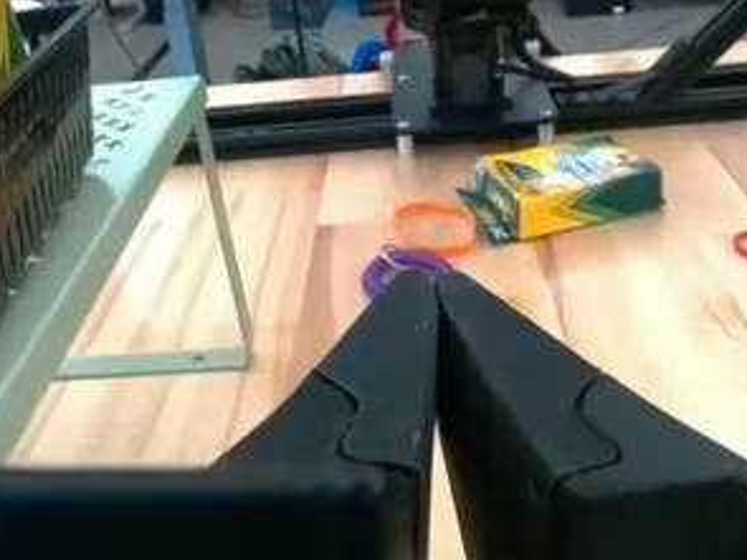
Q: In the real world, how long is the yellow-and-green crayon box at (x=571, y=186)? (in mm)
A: Roughly 121 millimeters at its longest.
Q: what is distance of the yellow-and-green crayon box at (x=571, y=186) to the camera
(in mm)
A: 505 millimeters.
